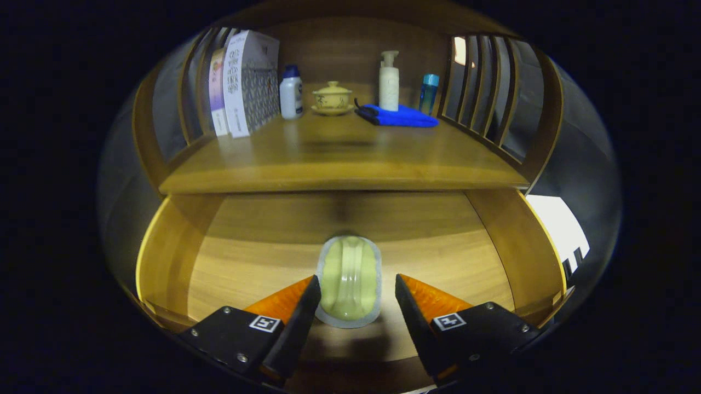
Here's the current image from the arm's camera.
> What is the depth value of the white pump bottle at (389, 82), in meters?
I'd say 0.28 meters.
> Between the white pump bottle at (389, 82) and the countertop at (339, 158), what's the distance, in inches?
They're about 11 inches apart.
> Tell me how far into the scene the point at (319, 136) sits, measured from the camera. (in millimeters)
I'd say 228 millimeters.
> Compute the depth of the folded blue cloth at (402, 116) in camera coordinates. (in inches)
11 inches or so.
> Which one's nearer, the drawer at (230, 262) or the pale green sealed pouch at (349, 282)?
Pretty sure it's the pale green sealed pouch.
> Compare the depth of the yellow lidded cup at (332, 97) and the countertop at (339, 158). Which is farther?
The yellow lidded cup is deeper.
